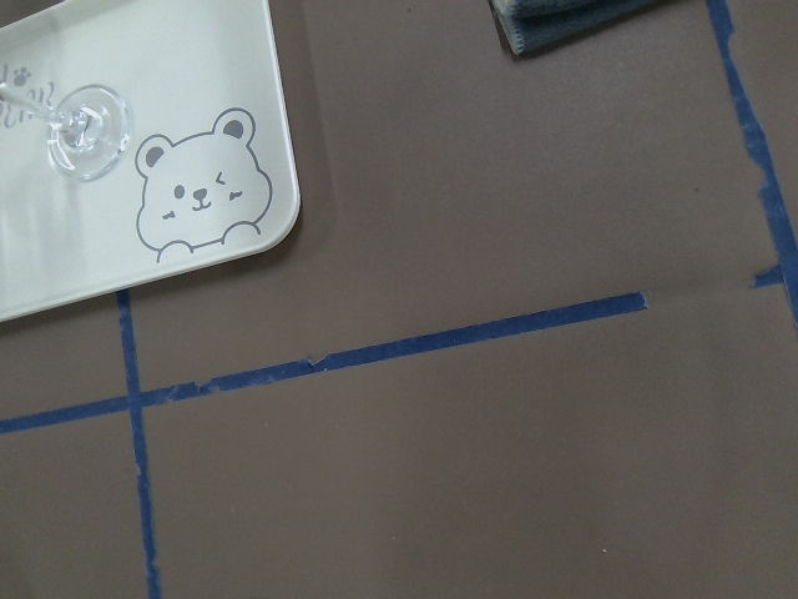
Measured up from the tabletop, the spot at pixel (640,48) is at 0.0cm.
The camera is 33.4cm above the tabletop.
